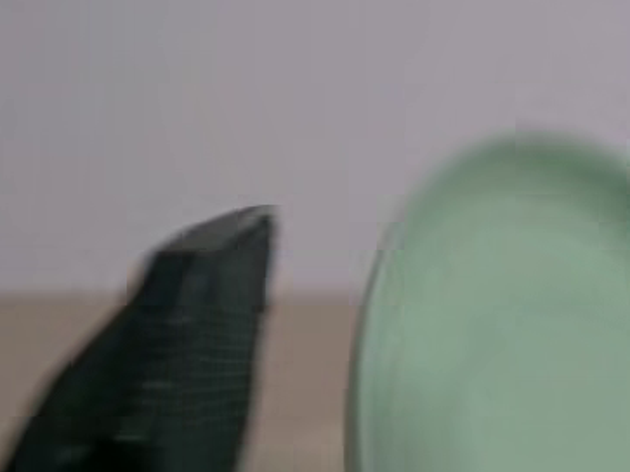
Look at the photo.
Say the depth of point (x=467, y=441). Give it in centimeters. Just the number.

16.4

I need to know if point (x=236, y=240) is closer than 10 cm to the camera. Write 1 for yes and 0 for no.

1

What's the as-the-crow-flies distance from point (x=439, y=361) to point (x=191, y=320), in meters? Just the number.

0.107

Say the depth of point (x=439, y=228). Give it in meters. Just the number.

0.180

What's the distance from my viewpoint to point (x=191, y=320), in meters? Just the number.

0.073

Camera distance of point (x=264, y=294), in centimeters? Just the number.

10.0

